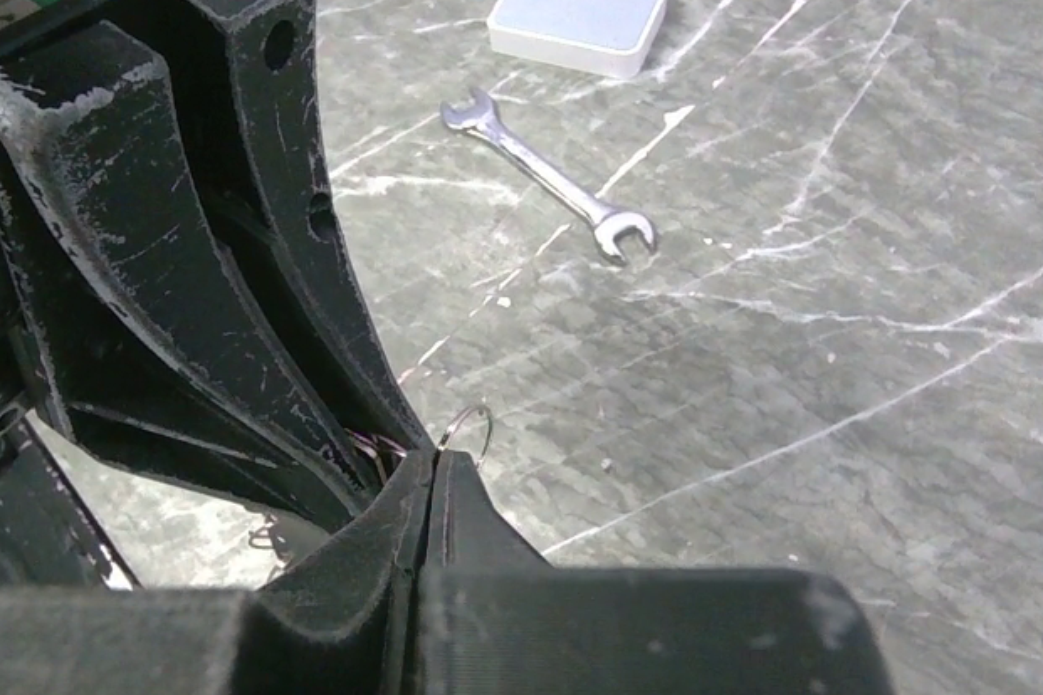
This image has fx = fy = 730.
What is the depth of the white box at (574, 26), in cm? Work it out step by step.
Physical size ≈ 11.1 cm
Opposite edges: (487, 26), (659, 26)
Size in pixels = 659 − 487 = 172 px
Depth = focal length × physical size / size in pixels = 730 × 11.1 / 172 = 47.1 cm
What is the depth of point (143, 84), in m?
0.089
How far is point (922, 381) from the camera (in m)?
0.370
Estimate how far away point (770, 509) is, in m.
0.359
